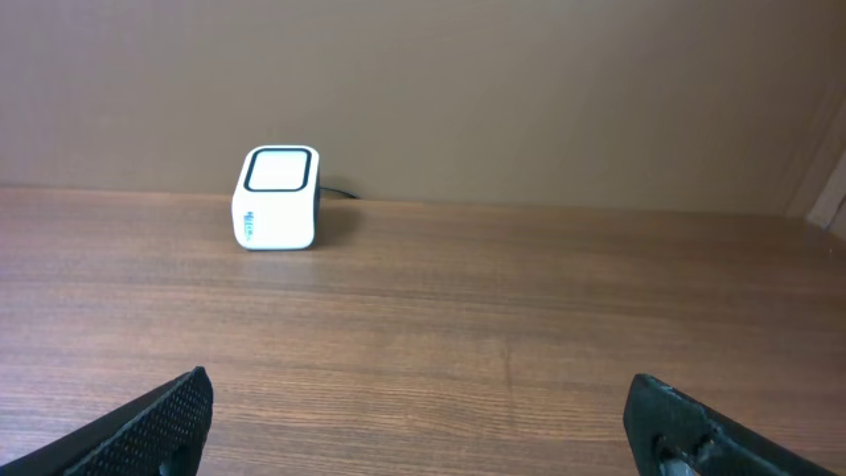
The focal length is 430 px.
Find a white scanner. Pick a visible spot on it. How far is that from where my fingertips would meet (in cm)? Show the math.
Where the fingertips would meet: at (418, 394), depth ≈ 9.5 cm
White scanner: at (278, 191), depth ≈ 48.5 cm
Forward = object depth - fingertip depth = 48.5 - 9.5 = 39.0 cm
Right of the fingertips ≈ -15.9 cm
Down from the fingertips ≈ -8.6 cm
Total distance = √(forward² + right² + down²) = √(39.0² + (-15.9)² + (-8.6)²) = 43.0 cm
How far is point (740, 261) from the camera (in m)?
0.507
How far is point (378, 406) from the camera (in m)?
0.304
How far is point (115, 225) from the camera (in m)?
0.541
